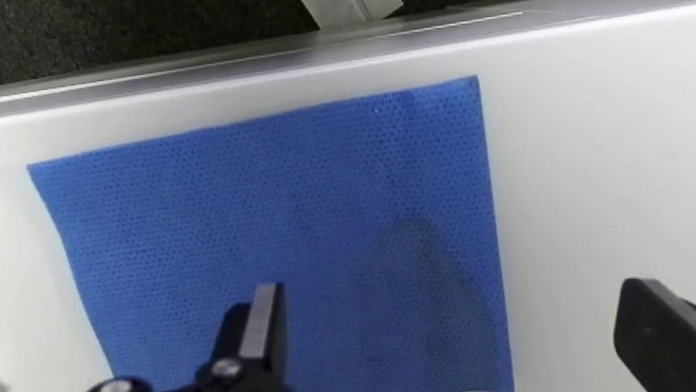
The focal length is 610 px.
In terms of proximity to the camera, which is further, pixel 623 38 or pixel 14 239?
pixel 14 239

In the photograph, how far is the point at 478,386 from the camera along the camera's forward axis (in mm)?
373

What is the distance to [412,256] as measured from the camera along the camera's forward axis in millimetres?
350

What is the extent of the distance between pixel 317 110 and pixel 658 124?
7.10 inches

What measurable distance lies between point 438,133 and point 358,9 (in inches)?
35.63

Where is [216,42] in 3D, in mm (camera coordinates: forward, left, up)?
(1192, 255, 297)

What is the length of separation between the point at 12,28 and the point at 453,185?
3.814 ft

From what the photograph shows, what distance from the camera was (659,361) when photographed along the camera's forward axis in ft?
0.46

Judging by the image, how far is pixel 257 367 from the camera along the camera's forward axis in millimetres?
115

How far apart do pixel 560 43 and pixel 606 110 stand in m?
0.04

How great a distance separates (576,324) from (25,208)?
0.33 metres

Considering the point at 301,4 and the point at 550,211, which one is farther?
the point at 301,4

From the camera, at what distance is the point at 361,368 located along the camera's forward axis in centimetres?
37.0

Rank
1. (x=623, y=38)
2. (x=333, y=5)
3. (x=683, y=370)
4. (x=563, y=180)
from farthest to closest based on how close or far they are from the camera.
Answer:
(x=333, y=5)
(x=563, y=180)
(x=623, y=38)
(x=683, y=370)

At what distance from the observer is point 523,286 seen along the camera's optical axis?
356 millimetres

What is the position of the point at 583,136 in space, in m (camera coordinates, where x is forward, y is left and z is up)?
(0.332, -0.126, 0.031)

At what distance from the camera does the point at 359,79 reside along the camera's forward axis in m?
0.32

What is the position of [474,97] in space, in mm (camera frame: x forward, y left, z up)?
(321, -66, 51)

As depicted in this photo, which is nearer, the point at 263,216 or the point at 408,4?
the point at 263,216

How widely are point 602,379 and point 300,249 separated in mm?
203

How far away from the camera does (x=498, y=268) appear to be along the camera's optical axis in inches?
13.64

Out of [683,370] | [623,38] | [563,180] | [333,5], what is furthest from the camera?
[333,5]

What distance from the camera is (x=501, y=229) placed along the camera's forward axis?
0.35m
